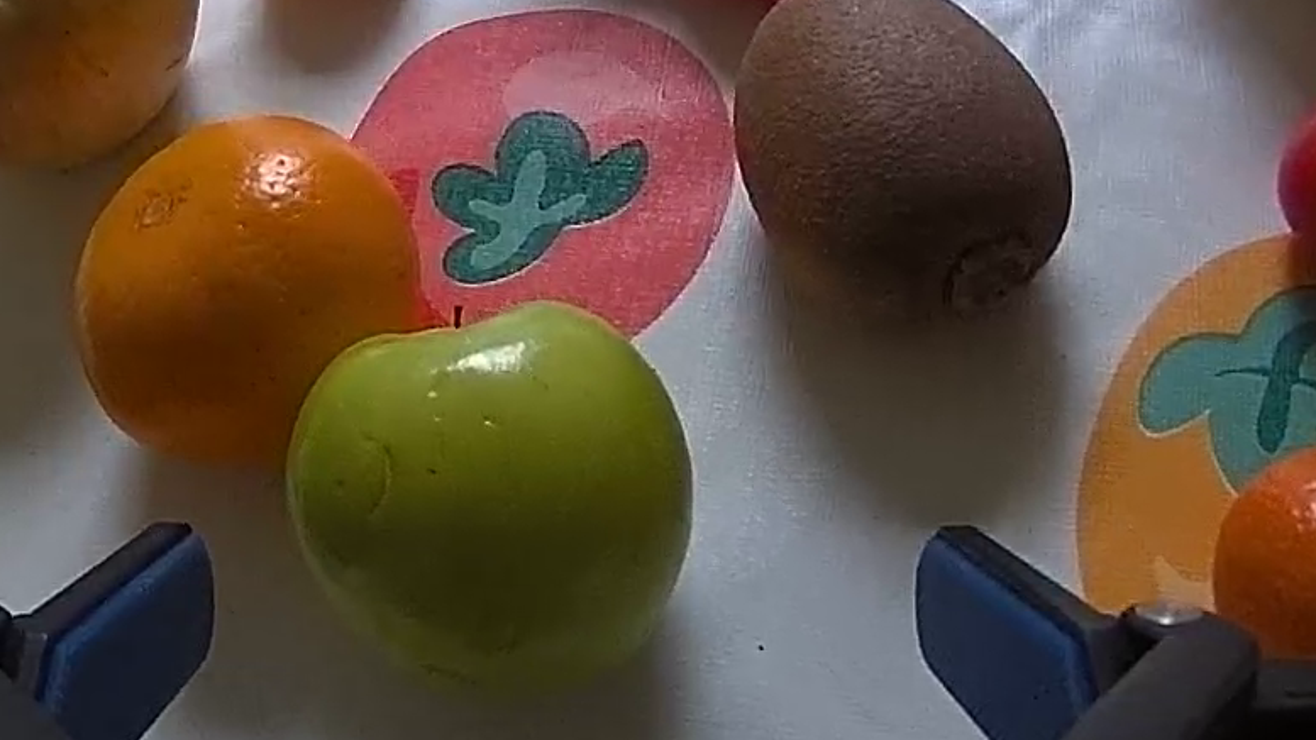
Q: Tell me the width of the green apple at pixel (485, 490) in the real world.
Options: 1.2 inches | 2.0 inches | 3.3 inches
A: 2.0 inches
Q: What depth would a depth sensor at the camera report for the kiwi?
Options: 13.0 inches | 7.0 inches
A: 7.0 inches
